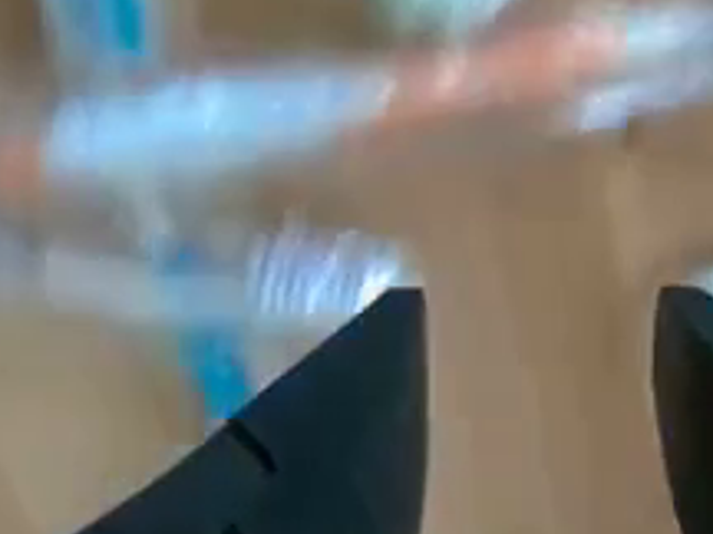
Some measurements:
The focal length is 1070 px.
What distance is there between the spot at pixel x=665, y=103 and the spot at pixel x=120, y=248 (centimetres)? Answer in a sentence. The direct distance between the spot at pixel x=665, y=103 and the spot at pixel x=120, y=248 works out to 11 centimetres.
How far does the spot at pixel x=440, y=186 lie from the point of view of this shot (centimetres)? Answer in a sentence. The distance from the camera to the spot at pixel x=440, y=186 is 22 centimetres.
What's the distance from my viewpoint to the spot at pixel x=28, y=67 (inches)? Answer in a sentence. The spot at pixel x=28, y=67 appears at a camera distance of 8 inches.
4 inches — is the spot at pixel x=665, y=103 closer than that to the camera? No
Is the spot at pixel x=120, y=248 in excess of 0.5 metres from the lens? No
